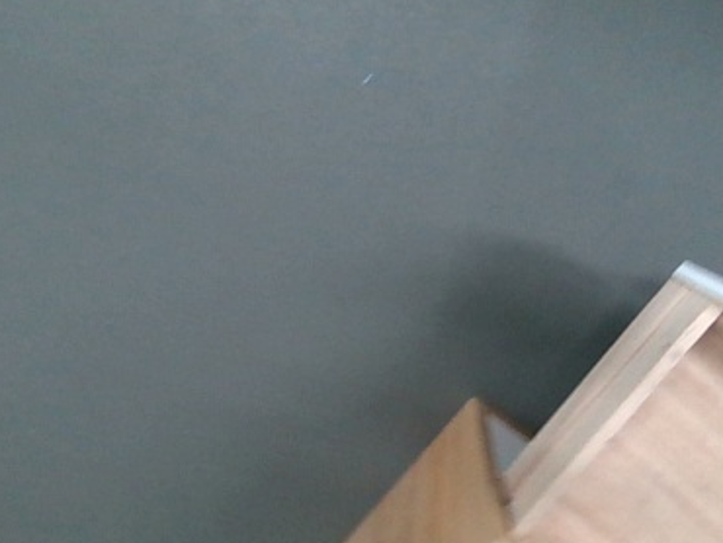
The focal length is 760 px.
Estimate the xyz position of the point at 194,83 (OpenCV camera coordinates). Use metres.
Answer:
(-0.121, -0.135, 0.559)

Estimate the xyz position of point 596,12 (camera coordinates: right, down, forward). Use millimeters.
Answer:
(160, -175, 524)

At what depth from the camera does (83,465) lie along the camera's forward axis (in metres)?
0.648

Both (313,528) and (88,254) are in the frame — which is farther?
(313,528)

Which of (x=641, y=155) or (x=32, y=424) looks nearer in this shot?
(x=641, y=155)

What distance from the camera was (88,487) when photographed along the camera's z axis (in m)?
0.653

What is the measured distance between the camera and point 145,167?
577 mm

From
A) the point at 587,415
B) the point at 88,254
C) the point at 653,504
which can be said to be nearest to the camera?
the point at 587,415

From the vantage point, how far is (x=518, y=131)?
54.8 cm

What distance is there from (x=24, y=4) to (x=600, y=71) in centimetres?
41.0

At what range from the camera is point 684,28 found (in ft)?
1.709

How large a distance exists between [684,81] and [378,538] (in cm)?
40.2

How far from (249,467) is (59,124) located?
1.021 feet

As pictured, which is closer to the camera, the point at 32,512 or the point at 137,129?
the point at 137,129

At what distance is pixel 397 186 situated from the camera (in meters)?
0.565

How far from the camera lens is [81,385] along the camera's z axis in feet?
2.062

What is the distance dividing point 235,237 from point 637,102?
0.308m

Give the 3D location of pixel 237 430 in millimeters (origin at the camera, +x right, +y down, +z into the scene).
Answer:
(-104, 134, 627)

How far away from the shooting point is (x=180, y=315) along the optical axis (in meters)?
0.605

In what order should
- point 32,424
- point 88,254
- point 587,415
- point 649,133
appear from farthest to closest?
point 32,424, point 88,254, point 649,133, point 587,415

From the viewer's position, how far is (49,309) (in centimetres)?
61.4

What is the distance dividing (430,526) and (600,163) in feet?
0.929

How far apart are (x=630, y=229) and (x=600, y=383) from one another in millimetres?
153
